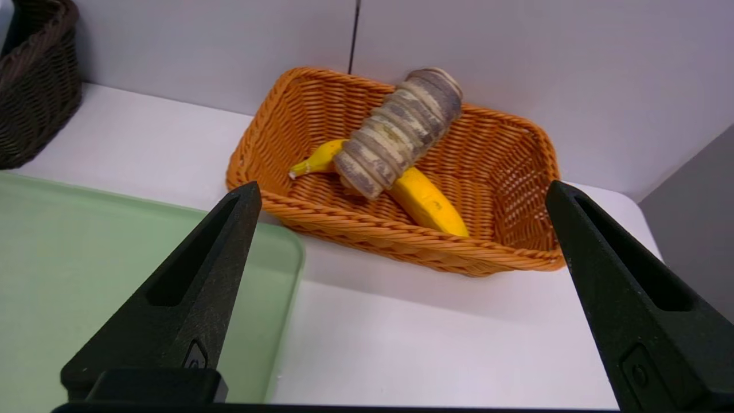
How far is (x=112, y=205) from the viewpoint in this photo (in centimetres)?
35.8

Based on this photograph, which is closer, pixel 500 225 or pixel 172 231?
pixel 172 231

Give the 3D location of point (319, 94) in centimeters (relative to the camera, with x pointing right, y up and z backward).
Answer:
(-5.6, 12.7, -41.4)

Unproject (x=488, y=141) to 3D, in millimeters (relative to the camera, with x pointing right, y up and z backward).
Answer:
(135, 77, -421)

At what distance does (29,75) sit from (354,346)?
0.379 metres

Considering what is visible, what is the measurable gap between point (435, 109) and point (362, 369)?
9.62 inches

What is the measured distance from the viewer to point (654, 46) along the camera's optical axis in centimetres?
35.1

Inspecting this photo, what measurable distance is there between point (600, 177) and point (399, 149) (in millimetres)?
306

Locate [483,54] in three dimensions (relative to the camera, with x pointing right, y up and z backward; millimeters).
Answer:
(116, 157, -376)

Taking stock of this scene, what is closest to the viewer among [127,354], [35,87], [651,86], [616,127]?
[127,354]

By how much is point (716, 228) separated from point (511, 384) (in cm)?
57.9

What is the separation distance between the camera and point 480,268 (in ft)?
1.122

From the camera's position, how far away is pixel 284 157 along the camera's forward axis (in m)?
0.382

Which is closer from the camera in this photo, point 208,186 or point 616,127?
point 208,186

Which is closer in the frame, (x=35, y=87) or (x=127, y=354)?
(x=127, y=354)

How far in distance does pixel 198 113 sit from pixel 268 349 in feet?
1.027

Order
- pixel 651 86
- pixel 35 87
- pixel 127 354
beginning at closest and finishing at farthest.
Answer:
1. pixel 127 354
2. pixel 35 87
3. pixel 651 86

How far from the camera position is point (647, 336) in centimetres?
7.2

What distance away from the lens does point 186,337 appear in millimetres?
70

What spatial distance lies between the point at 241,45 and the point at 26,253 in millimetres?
279

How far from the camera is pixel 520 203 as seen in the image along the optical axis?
1.265ft

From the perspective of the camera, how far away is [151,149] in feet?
1.359

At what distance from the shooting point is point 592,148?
451 millimetres
